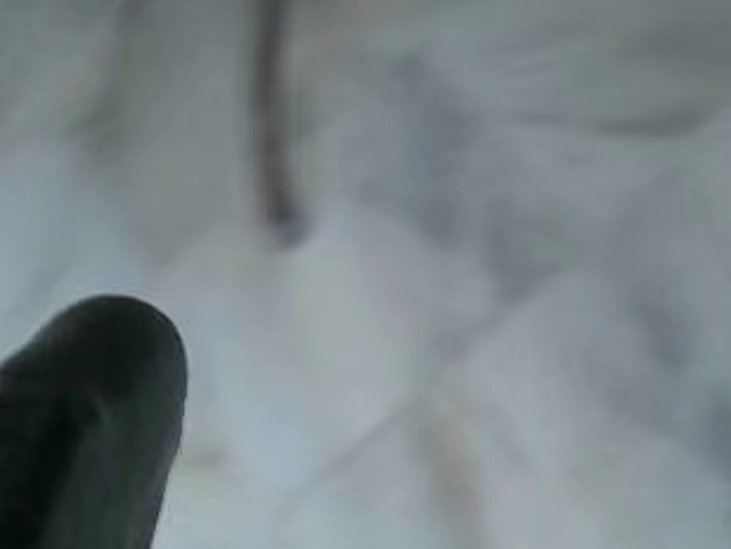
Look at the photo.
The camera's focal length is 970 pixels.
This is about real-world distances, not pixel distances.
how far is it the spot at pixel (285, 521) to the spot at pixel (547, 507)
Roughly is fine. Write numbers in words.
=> Two hundred thirty-four millimetres
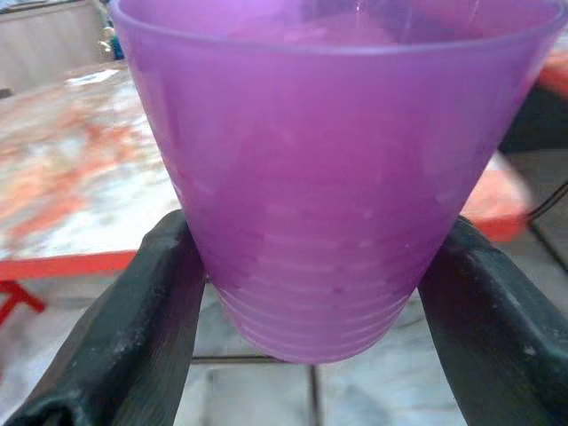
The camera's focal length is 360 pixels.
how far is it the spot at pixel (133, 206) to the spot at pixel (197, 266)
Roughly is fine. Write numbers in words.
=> Three hundred two millimetres
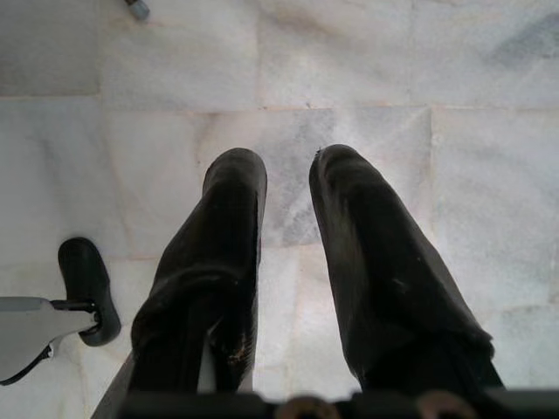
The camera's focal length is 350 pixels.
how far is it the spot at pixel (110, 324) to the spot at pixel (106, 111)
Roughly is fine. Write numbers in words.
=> Three hundred seventy-three millimetres
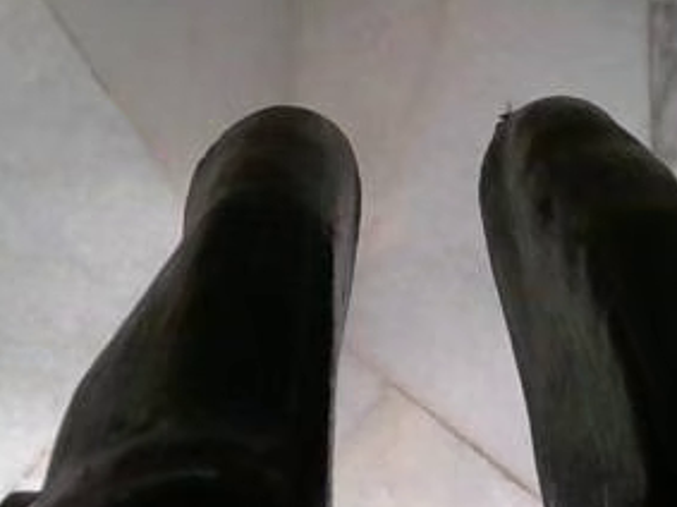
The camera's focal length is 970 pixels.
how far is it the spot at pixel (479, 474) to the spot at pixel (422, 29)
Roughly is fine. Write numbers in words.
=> Three hundred one millimetres
